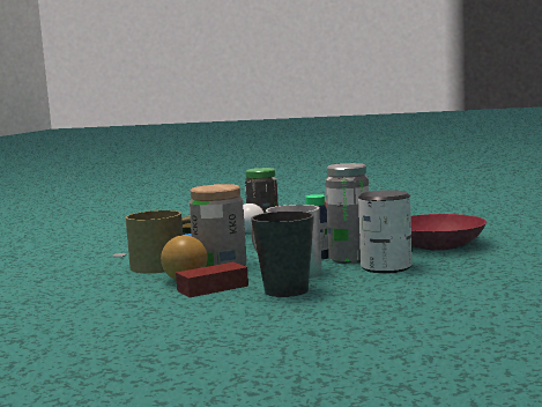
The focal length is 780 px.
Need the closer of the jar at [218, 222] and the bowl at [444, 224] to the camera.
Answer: jar
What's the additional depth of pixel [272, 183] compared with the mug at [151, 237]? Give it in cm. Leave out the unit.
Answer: 34.1
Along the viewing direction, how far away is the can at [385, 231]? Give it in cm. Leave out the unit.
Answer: 110.0
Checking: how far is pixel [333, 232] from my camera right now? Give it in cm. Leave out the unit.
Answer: 117.9
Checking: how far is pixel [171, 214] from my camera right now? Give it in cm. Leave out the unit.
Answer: 125.5
